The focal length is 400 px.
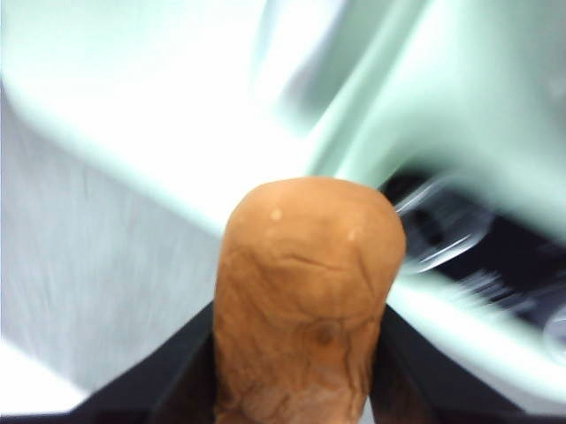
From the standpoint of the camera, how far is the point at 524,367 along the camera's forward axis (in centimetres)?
18.9

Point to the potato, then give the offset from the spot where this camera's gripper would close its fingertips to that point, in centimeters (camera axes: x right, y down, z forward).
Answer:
[305, 300], offset (0.2, -0.9, -3.4)

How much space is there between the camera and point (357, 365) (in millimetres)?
94

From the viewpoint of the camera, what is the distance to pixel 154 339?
292mm

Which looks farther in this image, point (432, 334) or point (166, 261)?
point (166, 261)

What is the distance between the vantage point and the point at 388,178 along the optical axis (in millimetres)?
184

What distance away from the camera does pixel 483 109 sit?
168 mm

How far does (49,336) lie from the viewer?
312 mm

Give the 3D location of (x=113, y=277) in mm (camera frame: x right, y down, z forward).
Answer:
(-128, 49, 291)

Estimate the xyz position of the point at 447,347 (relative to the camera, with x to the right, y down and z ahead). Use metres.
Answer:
(0.087, 0.076, 0.223)

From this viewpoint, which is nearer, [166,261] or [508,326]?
[508,326]

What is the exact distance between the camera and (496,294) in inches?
7.21

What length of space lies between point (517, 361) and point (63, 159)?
0.997ft

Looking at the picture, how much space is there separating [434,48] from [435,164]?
4.9cm

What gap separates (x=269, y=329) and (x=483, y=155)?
0.13 meters

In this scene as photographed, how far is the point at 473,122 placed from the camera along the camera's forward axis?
0.17 metres

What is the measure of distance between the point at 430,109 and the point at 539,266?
0.276ft

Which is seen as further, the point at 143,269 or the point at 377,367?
the point at 143,269
